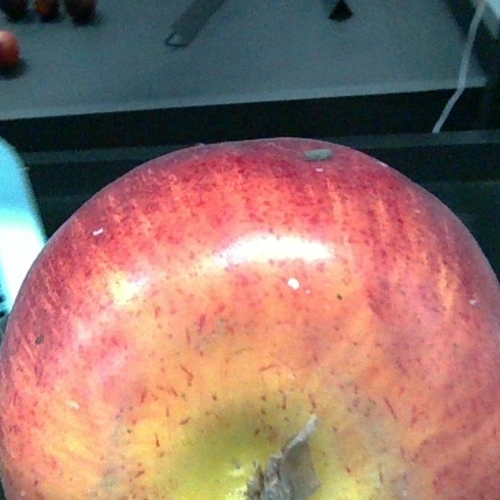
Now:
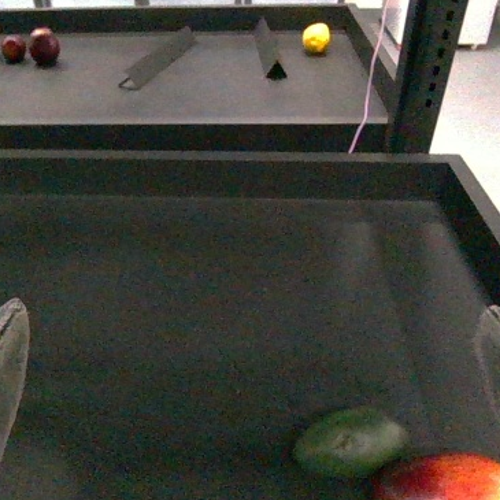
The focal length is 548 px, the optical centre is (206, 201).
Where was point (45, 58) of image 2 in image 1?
[81, 12]
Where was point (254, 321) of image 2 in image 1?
hidden
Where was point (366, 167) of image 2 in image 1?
[464, 150]
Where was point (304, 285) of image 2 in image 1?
hidden
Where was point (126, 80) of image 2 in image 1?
[172, 35]
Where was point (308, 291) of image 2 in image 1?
hidden
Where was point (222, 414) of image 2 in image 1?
hidden
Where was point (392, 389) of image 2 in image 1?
out of view
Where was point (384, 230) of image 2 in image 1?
[485, 223]
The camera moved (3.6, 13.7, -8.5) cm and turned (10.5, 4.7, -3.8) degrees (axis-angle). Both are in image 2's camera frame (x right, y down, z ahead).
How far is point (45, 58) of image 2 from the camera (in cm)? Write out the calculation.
In image 1: (81, 12)
Lens distortion: small
Corrected for the turn = (81, 12) rotated by (-10.5, -4.7, 3.8) degrees = (49, 107)
Parallax in y = 107 - 58 = 49 px
Pixels from centre = 107 - 201 = -94 px
Depth = (focal length × move down - pixels from centre × move ahead) / parallax = (548 × 13.7 - (-94) × (-8.5)) / 49 = (7507.6 - 799) / 49 = 6708.6 / 49 = 136.9 cm
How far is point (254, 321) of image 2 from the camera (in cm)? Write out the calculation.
In image 1: hidden, so can't triangulate
Depth by eye ≈ 64.7 cm
